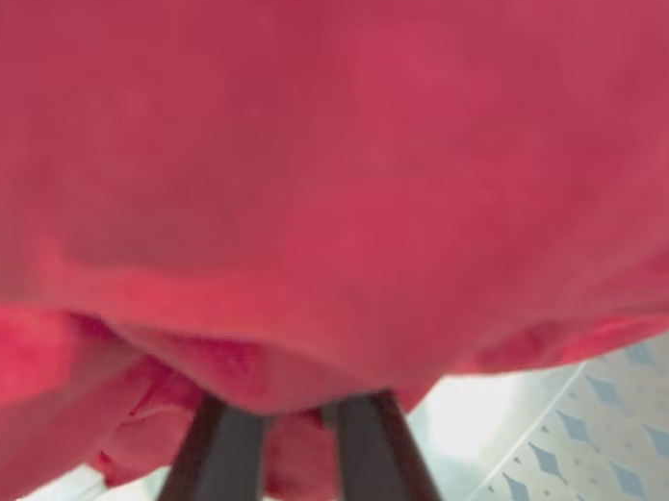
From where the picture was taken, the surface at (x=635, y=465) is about 13 cm away.
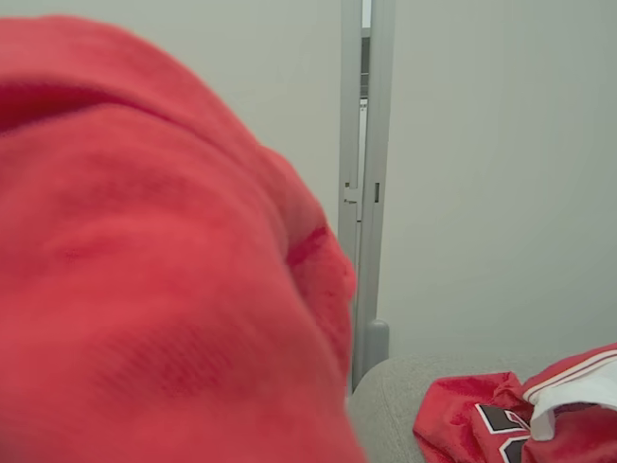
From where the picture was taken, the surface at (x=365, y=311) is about 91 cm away.
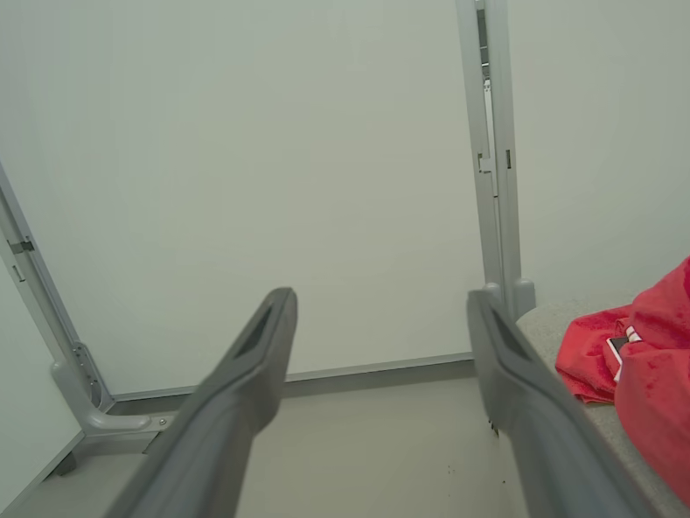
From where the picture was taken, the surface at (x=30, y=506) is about 89 cm away.
